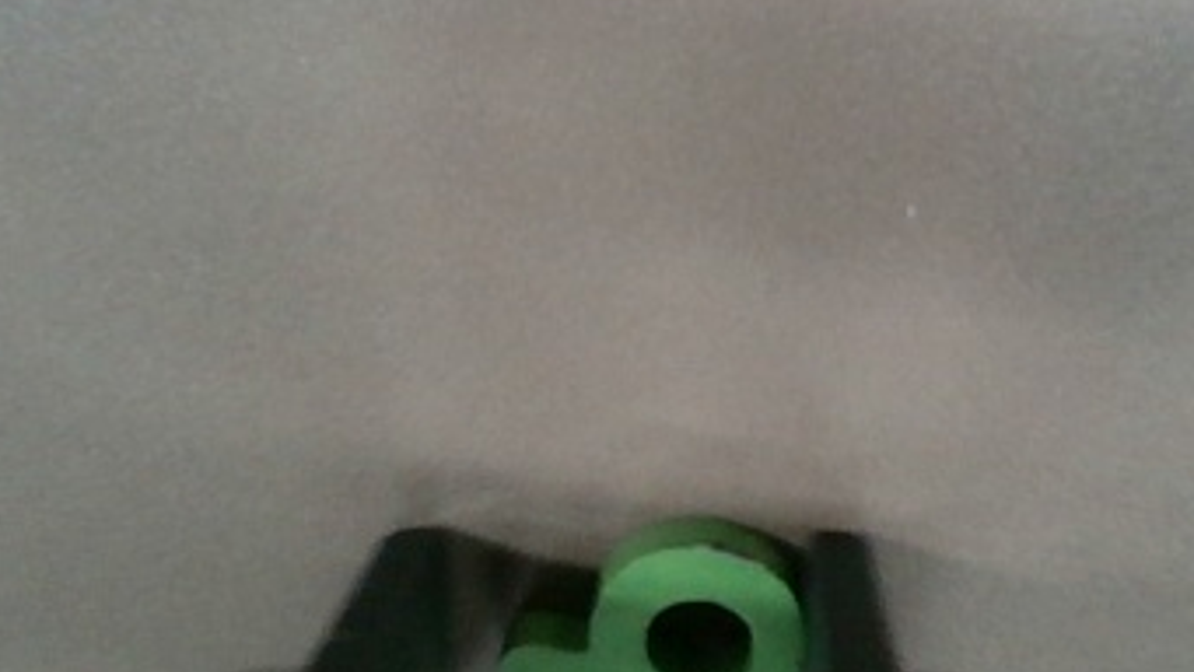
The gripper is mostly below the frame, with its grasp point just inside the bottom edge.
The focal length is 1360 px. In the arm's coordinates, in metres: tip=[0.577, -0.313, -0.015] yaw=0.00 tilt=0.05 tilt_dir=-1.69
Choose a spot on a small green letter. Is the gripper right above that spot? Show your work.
Small green letter: at (670, 638)
Where the gripper would land: (622, 660)
Gap right in the picture ≈ 0.006 m
Gap up in the picture ≈ 0.009 m
Picture right, in the arm's axes = (cos(yaw), sin(yaw)) = (cos(0.00), sin(0.00)) = (1.000, 0.000)
Picture up, in the arm's axes = (-sin(yaw), cos(yaw)) = (0.000, 1.000)
Move = gap right * picture right + gap up * picture up = 0.006 * (1.000, 0.000) + 0.009 * (0.000, 1.000) = (0.006, 0.009) m
Target = tip + move = (0.577, -0.313) + (0.006, 0.009) = (0.583, -0.304) m
Distance to move = sqrt(0.006^2 + 0.009^2) = 0.011 m
Lined up (within 0.02 m)? 0.011 < 0.02, so yes
